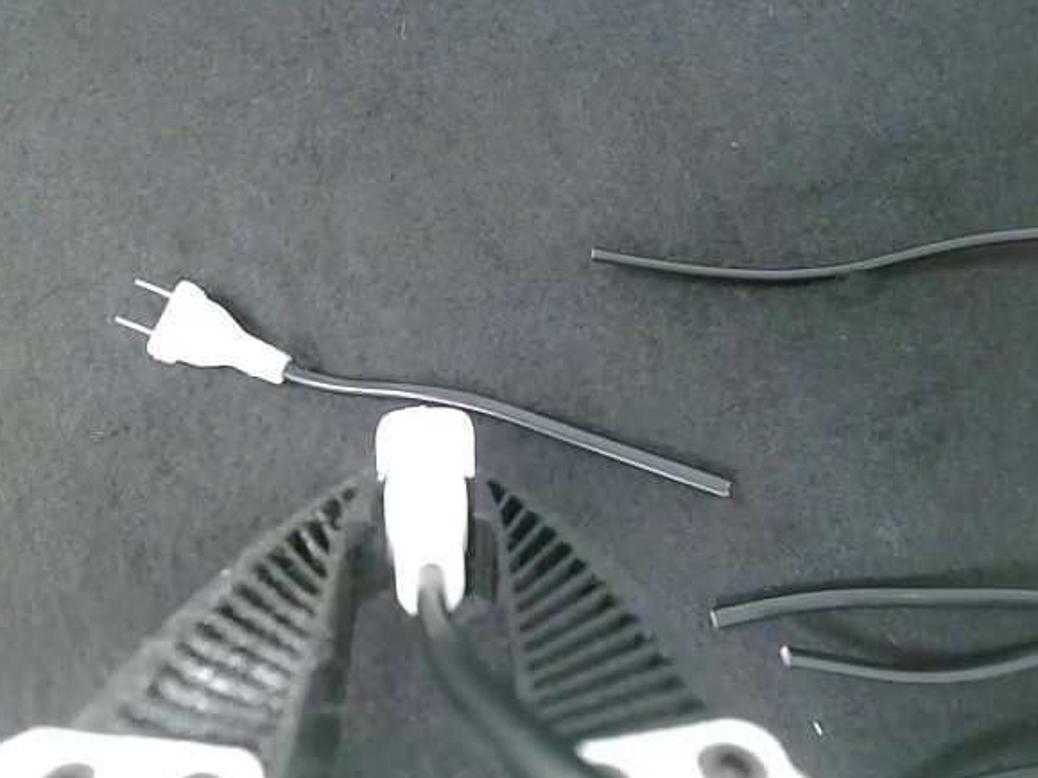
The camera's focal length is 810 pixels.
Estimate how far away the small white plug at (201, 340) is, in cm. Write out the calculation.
Physical size ≈ 2.0 cm
Edges: (185, 363), (225, 310)
Apparent size = √((225 - 185)² + (363 - 310)²) = 66 px
Depth = focal length · physical size / apparent size = 810 · 2.0 / 66 = 24.5 cm
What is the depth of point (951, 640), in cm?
19.5
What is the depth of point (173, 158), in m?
0.254
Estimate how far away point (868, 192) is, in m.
0.209
